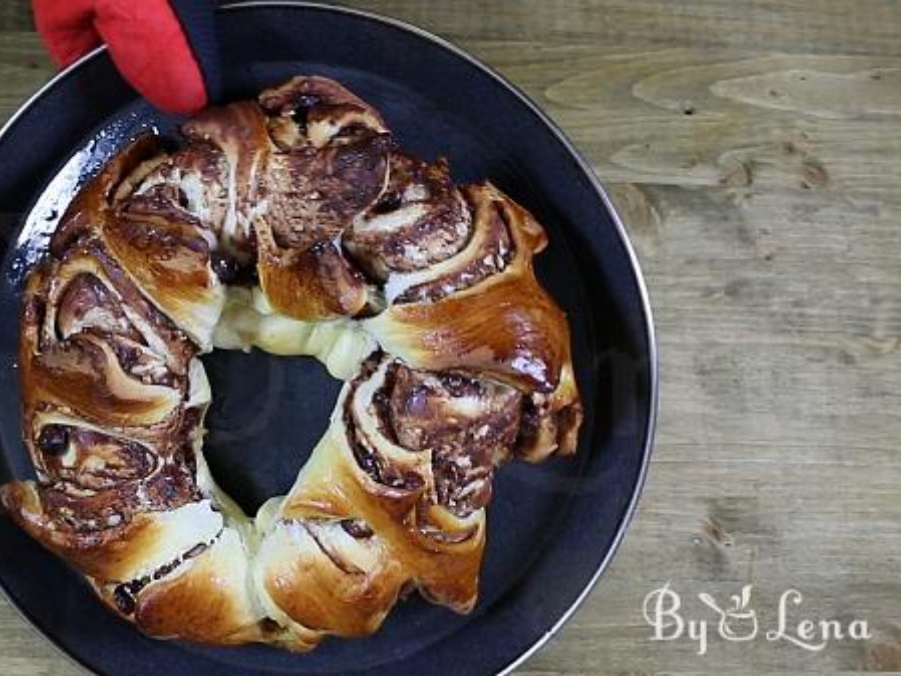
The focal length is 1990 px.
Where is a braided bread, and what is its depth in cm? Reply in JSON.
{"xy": [285, 285], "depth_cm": 83.2}
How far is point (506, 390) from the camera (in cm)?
84.6
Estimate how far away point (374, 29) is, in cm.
90.8
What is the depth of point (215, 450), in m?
0.919
